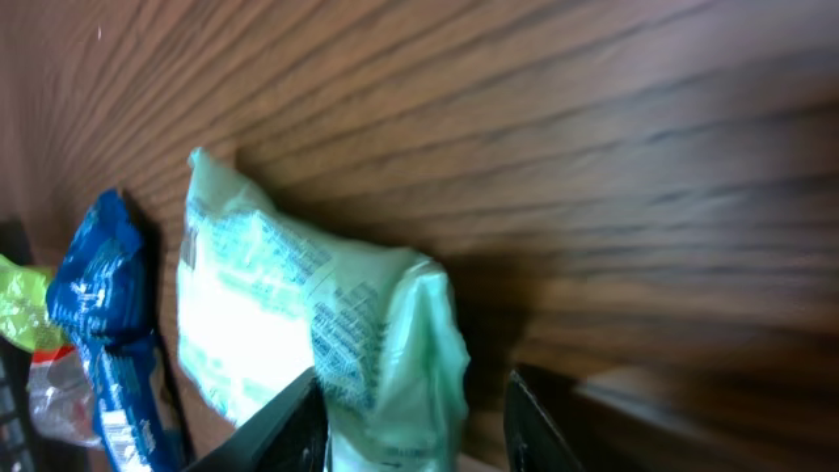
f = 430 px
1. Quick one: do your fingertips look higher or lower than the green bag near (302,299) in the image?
lower
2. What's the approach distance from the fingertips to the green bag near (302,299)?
1.1 cm
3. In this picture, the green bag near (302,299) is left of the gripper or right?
left
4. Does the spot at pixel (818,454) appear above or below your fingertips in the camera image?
below
